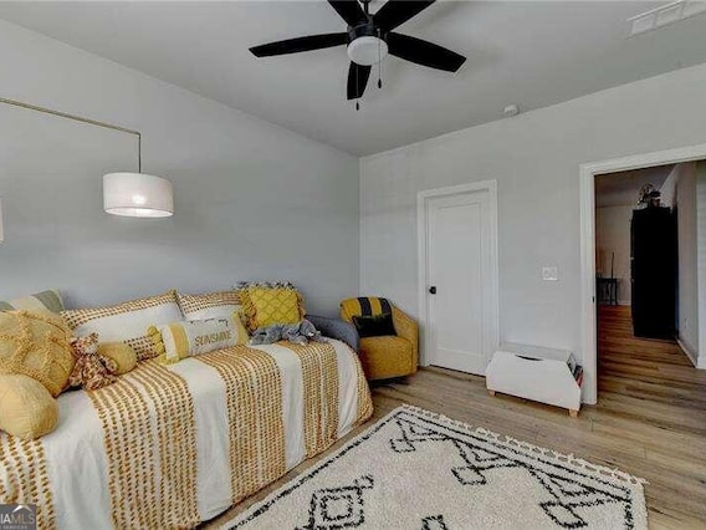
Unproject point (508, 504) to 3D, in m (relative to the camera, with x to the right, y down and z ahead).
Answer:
(0.78, 1.20, 1.61)

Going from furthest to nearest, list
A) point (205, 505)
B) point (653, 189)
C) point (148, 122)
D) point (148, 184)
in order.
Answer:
1. point (653, 189)
2. point (148, 122)
3. point (148, 184)
4. point (205, 505)

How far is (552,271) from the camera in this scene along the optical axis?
2.92 m

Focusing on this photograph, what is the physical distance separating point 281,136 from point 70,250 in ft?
6.74

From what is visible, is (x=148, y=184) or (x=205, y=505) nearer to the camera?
(x=205, y=505)

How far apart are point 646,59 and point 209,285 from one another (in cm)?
367

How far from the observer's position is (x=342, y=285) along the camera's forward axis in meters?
4.03

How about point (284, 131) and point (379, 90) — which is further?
point (284, 131)

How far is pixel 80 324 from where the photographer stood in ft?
6.06

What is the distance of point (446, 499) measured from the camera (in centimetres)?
166

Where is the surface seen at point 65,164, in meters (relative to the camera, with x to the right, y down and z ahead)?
(-1.84, -0.64, 2.09)

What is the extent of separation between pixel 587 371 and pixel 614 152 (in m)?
1.82

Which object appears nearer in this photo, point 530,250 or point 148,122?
point 148,122

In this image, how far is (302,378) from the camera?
2078mm

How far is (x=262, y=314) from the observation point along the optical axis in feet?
8.65

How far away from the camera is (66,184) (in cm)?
209

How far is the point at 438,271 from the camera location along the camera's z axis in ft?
12.3

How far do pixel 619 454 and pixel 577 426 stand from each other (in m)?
0.36

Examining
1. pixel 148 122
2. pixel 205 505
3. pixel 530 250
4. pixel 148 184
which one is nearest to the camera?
pixel 205 505

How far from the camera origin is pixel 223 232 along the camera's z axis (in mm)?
2897

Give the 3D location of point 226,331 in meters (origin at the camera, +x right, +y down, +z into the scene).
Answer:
(-0.86, 0.45, 2.22)

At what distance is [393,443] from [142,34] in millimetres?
3039

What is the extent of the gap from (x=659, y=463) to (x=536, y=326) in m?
1.27
